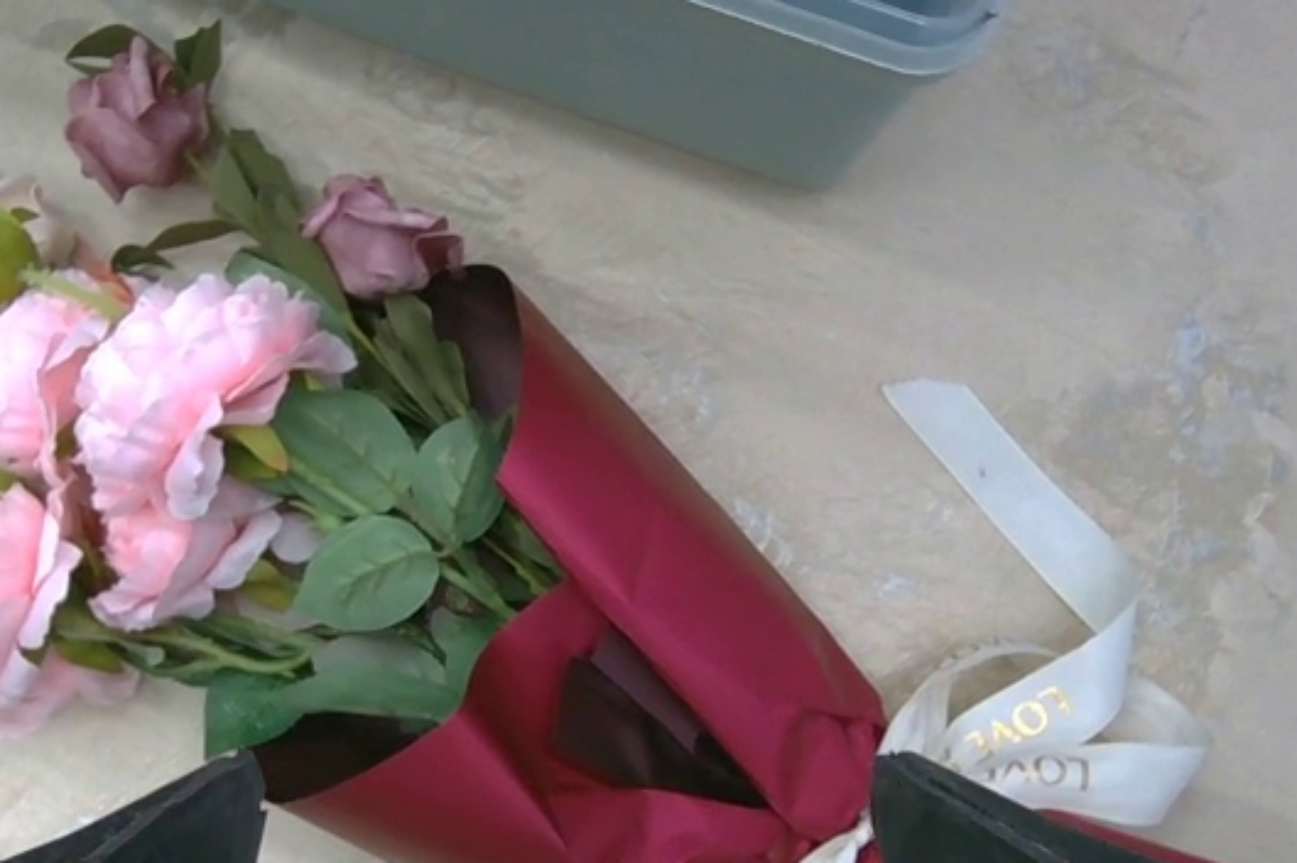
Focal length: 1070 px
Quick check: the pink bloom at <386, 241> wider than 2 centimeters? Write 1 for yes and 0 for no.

1

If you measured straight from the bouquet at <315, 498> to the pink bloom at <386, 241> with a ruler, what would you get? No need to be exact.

Just about 3 inches.

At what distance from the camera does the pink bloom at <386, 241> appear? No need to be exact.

13 inches.

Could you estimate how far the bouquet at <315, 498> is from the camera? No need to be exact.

Looks like 12 inches.

